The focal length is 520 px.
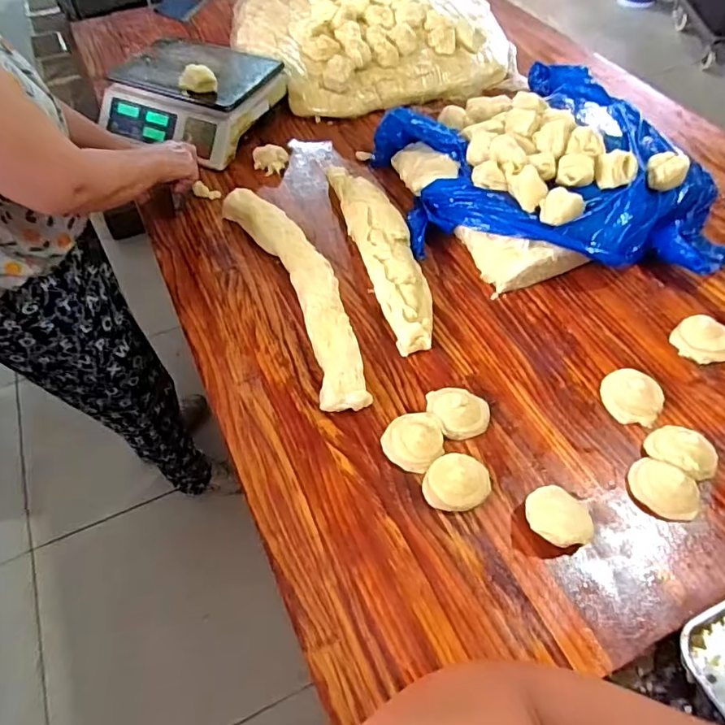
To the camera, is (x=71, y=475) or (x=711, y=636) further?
(x=71, y=475)

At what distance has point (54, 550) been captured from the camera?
1.38 m

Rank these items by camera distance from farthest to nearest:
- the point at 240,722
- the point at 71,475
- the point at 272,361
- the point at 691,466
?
the point at 71,475 → the point at 240,722 → the point at 272,361 → the point at 691,466

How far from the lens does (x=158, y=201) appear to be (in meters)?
1.05

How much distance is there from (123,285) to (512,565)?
6.563 ft

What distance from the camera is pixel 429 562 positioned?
629 millimetres

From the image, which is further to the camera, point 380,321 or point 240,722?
point 240,722

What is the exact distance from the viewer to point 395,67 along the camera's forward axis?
118.8 cm

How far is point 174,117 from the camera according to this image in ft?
3.67

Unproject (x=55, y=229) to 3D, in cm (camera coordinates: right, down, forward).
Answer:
(-45.9, -19.9, 77.8)

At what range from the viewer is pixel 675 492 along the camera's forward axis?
0.65 metres

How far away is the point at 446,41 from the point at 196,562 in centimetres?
143.0

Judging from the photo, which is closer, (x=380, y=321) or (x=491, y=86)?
(x=380, y=321)

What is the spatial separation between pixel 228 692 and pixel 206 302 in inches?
36.48

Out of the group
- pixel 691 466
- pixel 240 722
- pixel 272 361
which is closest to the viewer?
pixel 691 466

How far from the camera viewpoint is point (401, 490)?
2.238 feet

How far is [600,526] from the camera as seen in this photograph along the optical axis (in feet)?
2.14

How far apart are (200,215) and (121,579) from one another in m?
0.93

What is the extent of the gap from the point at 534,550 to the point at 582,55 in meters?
1.28

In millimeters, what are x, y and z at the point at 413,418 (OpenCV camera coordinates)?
(70, 77, 722)

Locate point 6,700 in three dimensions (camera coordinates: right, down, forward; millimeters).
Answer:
(-791, 751, 1157)

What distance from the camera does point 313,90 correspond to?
46.41 inches

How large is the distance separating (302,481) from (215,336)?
29.7 centimetres
